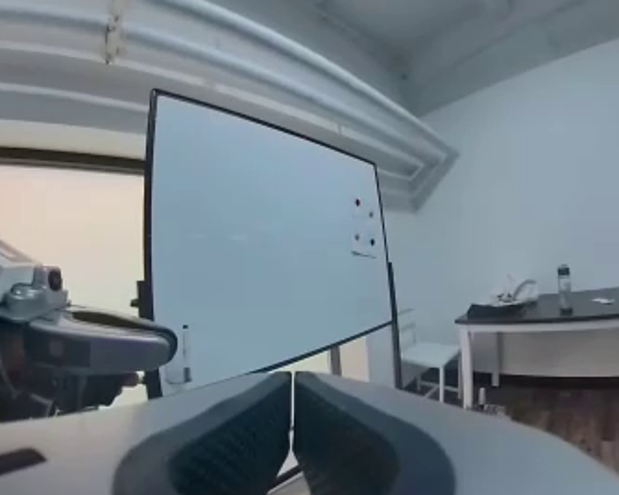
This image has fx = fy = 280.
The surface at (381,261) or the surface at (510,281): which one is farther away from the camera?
the surface at (510,281)
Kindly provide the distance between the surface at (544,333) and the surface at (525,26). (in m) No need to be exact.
2.6 m
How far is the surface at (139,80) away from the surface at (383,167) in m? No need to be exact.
1.9 m
